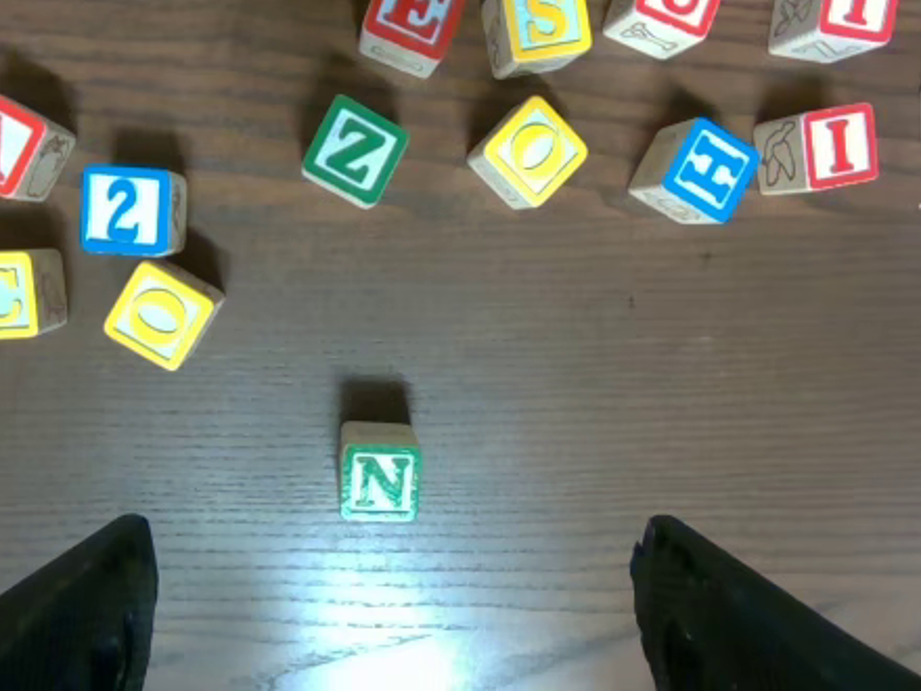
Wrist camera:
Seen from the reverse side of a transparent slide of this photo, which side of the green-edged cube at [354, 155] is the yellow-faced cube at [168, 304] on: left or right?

right

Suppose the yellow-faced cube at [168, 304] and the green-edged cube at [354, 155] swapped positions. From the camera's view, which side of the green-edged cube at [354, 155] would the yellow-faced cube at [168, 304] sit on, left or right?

right

